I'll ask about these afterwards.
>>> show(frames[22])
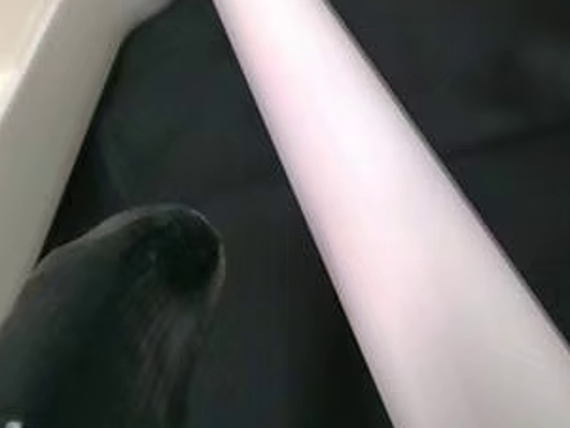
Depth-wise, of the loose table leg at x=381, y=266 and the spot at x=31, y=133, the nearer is the loose table leg at x=381, y=266.
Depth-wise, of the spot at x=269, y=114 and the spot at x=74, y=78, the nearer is the spot at x=269, y=114.
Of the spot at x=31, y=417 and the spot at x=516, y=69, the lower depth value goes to the spot at x=31, y=417.
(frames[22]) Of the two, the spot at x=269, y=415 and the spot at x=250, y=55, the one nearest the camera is the spot at x=269, y=415.
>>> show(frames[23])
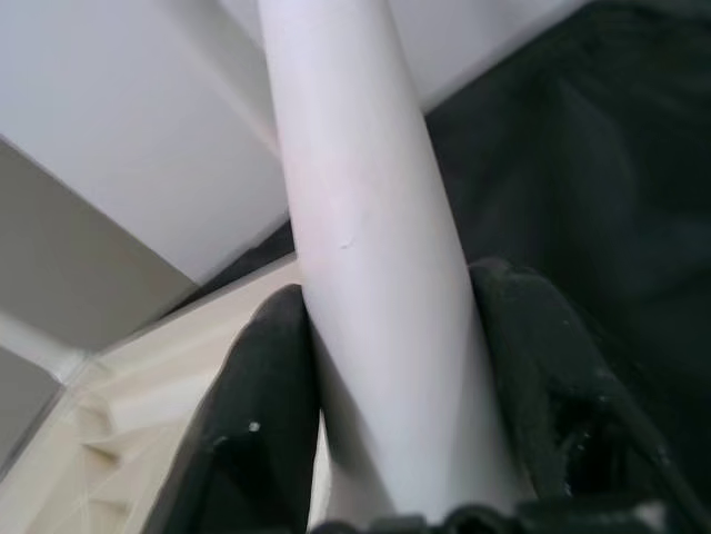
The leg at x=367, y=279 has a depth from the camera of 75 mm.
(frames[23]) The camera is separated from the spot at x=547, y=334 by 63 mm.
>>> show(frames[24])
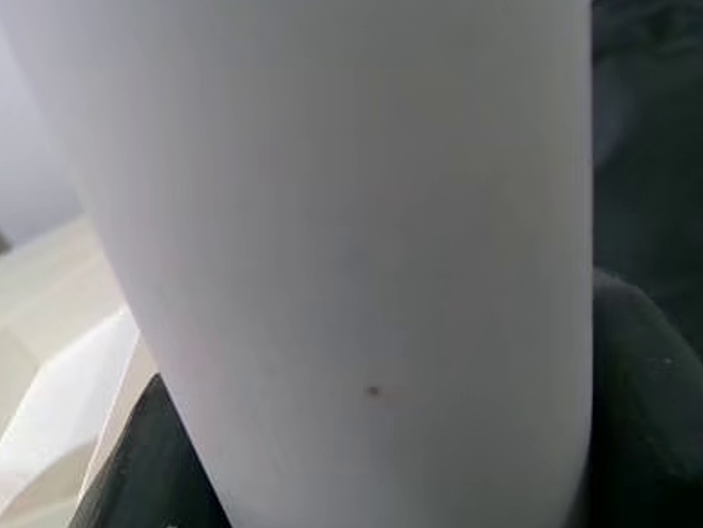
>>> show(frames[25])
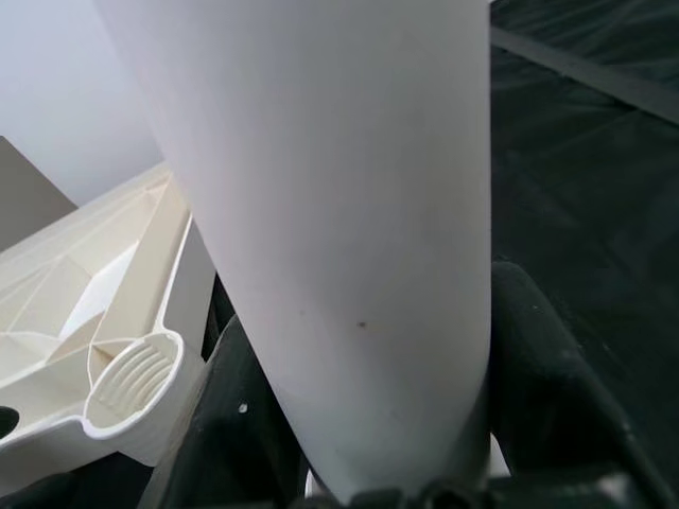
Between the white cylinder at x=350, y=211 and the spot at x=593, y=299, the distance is 196 mm.
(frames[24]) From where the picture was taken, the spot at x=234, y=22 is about 49 mm away.
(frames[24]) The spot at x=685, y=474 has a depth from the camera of 56 mm.
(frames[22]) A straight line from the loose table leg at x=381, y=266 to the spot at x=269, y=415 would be 43 mm long.
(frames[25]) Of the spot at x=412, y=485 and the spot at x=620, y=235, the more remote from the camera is the spot at x=620, y=235.
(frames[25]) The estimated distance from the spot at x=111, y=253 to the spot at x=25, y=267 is 75 mm.
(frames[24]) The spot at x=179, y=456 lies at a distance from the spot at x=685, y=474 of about 41 mm.
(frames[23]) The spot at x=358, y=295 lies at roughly 74 mm from the camera.
